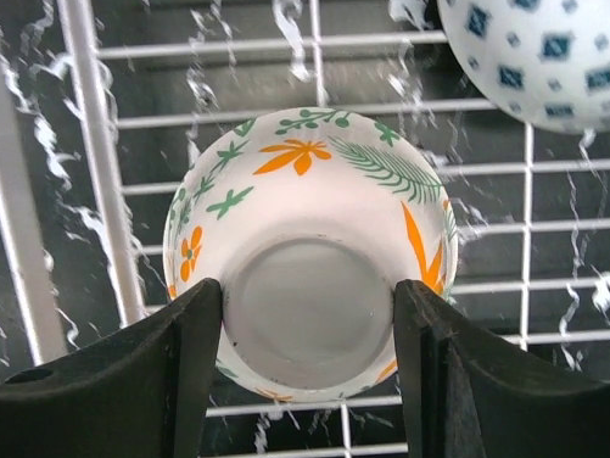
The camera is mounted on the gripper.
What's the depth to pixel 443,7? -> 17.4 centimeters
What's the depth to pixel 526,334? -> 25.6 centimeters
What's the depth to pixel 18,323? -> 26.2 centimeters
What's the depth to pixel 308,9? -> 22.1 centimeters
